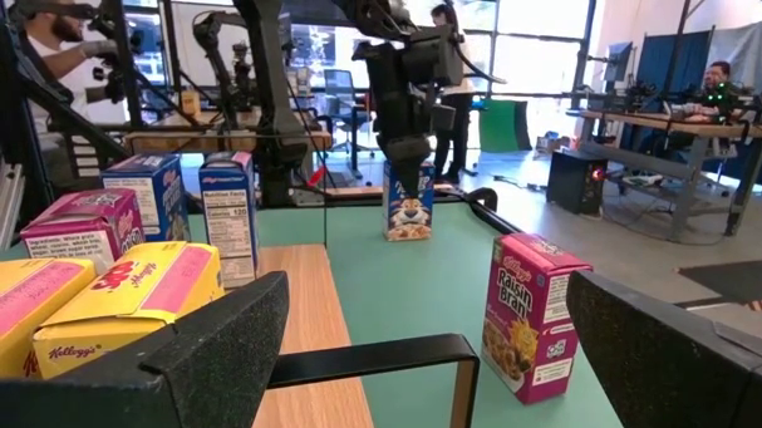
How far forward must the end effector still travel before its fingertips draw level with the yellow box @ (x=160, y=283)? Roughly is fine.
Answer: roughly 4 cm
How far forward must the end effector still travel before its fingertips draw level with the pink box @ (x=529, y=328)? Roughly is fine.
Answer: roughly 17 cm
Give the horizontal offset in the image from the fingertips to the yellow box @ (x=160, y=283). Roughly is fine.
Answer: 10 cm to the left
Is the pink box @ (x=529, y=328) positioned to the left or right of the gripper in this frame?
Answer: right
